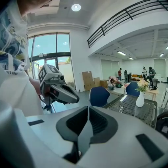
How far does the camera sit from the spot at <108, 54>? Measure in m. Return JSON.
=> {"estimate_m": 3.65}
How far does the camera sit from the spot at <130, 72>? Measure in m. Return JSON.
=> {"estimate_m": 3.78}
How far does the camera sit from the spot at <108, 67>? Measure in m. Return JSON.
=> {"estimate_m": 4.40}
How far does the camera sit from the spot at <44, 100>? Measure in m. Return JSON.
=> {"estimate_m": 0.18}
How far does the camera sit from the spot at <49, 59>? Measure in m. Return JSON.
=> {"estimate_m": 2.89}
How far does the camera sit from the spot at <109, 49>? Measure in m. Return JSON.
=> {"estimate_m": 2.74}
